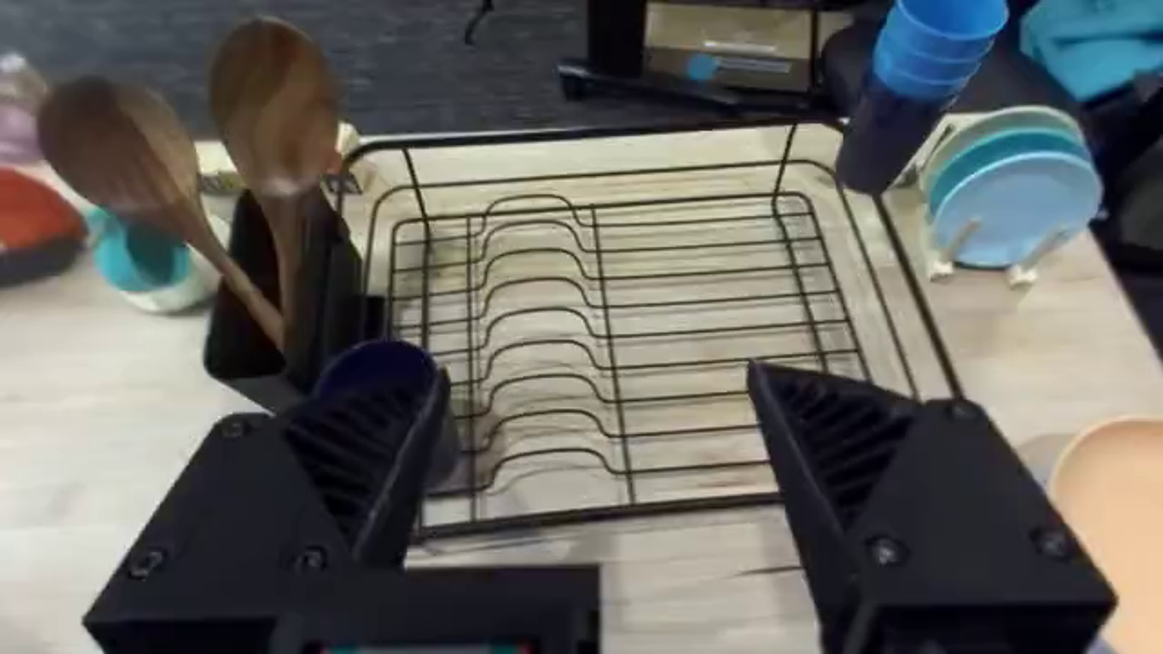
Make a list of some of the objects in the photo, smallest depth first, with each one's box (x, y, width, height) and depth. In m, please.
- wooden spoon: [38, 76, 245, 275], 0.377 m
- wooden spoon: [209, 18, 131, 304], 0.389 m
- dark blue cup: [313, 340, 147, 149], 0.415 m
- black utensil holder: [204, 191, 161, 221], 0.448 m
- stacked blue cups: [836, 0, 173, 194], 0.481 m
- blue plate: [932, 151, 169, 116], 0.520 m
- black wire dish rack: [338, 122, 621, 419], 0.545 m
- dark blue cup: [836, 73, 120, 121], 0.547 m
- red and black object: [0, 169, 87, 120], 0.551 m
- teal cloth: [1019, 0, 144, 102], 1.563 m

